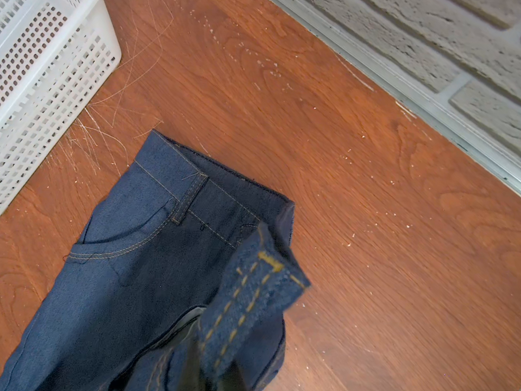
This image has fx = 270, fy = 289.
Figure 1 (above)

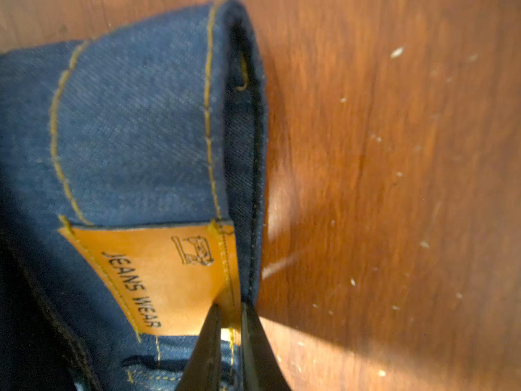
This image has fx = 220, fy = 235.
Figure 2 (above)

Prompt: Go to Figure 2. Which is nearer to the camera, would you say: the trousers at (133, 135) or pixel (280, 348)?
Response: trousers at (133, 135)

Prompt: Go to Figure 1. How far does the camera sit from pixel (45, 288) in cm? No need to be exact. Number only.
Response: 28

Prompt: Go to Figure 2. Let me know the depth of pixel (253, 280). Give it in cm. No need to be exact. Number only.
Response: 9

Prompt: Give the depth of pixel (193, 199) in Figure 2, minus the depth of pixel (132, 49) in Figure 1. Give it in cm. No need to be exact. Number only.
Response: -27

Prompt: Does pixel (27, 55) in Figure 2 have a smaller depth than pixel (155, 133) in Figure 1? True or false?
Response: true

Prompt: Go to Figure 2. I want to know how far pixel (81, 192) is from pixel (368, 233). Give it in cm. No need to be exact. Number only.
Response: 9

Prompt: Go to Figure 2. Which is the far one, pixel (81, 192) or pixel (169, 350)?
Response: pixel (169, 350)

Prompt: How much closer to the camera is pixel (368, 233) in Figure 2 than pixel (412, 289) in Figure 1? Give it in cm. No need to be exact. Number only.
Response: 20

